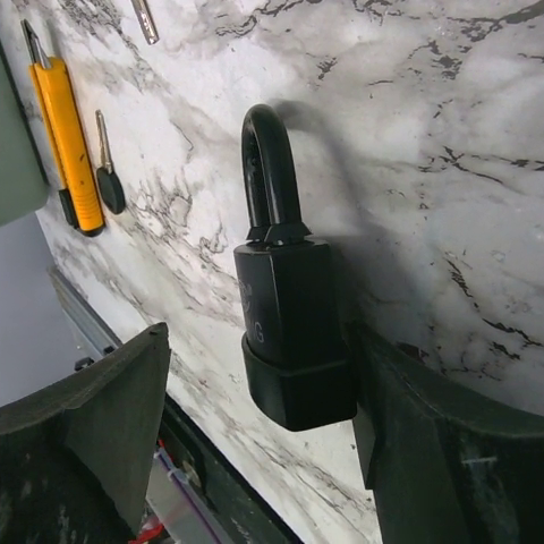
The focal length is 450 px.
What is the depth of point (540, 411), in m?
0.11
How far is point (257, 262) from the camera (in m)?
0.12
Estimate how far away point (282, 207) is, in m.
0.12
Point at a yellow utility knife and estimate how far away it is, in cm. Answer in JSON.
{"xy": [50, 76], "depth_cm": 24.9}
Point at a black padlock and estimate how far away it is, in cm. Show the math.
Location: (302, 380)
Endpoints: (250, 109), (310, 427)
Apparent size = √((310 - 250)² + (427 - 109)²) = 324 px
True size ≈ 9.3 cm
Distance = focal length · true size / apparent size = 450 · 9.3 / 324 = 12.9 cm
